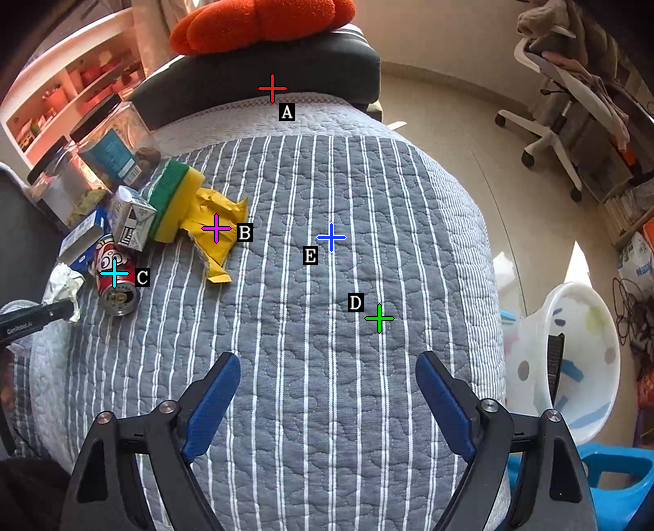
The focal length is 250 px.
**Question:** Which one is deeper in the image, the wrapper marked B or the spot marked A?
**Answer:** The spot marked A.

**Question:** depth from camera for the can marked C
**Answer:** Roughly 19.5 centimetres.

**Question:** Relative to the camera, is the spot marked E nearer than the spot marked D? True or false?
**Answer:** False.

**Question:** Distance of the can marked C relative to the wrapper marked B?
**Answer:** Roughly 12.8 centimetres.

